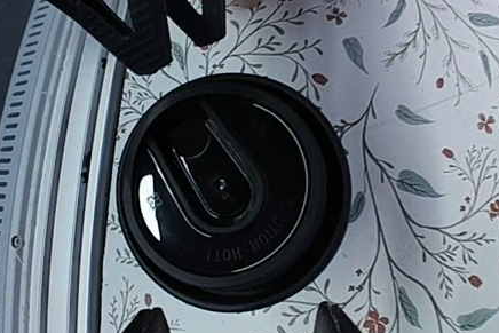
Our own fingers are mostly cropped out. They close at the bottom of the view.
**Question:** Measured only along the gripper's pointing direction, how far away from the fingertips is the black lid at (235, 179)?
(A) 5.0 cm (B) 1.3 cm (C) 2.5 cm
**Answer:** (A)

